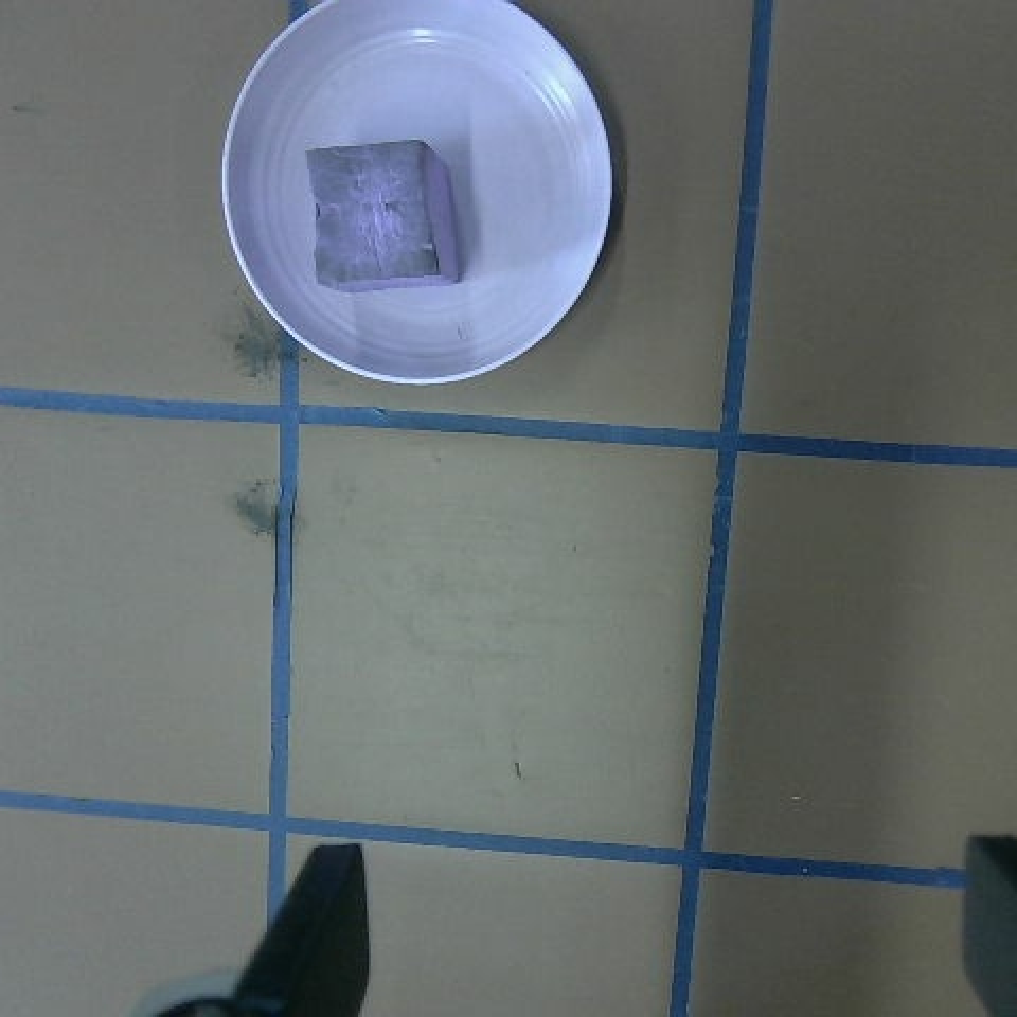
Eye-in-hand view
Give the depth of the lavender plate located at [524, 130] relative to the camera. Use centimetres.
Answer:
51.0 centimetres
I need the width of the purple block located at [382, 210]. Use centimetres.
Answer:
6.9 centimetres
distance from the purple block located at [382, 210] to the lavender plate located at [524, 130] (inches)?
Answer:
3.8 inches
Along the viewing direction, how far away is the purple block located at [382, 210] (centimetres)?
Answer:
46.3 centimetres
